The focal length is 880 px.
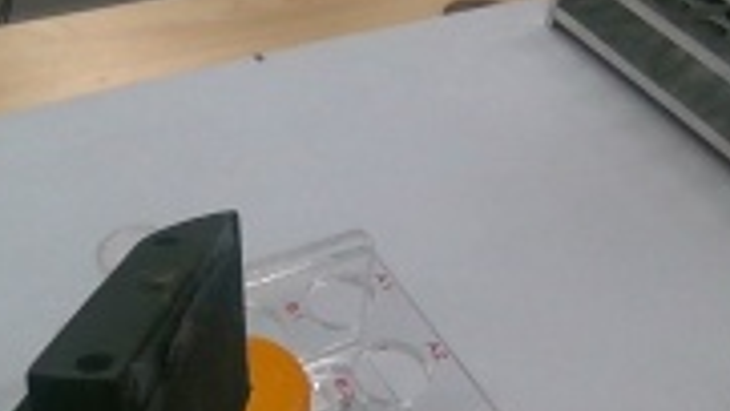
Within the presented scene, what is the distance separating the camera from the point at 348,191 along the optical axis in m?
0.344

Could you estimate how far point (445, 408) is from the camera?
18.6 centimetres

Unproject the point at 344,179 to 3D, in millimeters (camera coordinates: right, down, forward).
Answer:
(-8, -10, 349)

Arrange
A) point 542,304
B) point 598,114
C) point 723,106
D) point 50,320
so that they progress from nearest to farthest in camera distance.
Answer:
point 50,320 → point 542,304 → point 723,106 → point 598,114

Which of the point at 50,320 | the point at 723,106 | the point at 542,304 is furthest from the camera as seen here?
the point at 723,106

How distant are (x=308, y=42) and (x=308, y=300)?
0.921ft

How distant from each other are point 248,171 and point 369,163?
0.049m

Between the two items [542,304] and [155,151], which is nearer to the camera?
[542,304]

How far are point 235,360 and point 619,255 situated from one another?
25.9cm

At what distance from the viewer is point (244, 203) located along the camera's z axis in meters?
0.333

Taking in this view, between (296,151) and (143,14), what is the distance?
0.515 ft

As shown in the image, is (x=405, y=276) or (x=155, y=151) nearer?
(x=405, y=276)

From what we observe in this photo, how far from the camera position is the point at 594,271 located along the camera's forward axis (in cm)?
32.2

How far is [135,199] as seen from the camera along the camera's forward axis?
0.329 metres

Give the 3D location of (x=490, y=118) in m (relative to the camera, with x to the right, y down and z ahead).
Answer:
(0.056, -0.038, 0.389)

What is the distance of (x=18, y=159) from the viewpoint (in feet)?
1.115

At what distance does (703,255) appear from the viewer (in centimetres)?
33.4

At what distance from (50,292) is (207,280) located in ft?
0.725

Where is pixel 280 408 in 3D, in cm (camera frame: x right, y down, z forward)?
(-1.2, 2.8, 11.9)

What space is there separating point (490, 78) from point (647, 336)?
161mm

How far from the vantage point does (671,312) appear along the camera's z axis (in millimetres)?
309

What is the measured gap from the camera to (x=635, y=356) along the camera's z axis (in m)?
0.292

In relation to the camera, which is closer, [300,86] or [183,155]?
[183,155]
